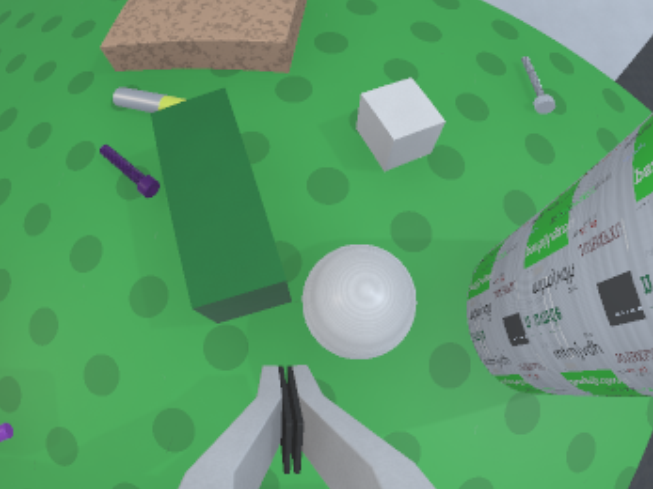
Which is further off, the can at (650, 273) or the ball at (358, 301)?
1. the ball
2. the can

1

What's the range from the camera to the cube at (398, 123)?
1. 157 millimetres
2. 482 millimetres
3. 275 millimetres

1

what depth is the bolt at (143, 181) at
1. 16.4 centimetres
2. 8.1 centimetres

1

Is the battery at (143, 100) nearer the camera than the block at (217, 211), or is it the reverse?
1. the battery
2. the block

2

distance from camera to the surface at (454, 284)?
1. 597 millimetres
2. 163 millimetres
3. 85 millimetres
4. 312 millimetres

2

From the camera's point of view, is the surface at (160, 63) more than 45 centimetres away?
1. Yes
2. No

2

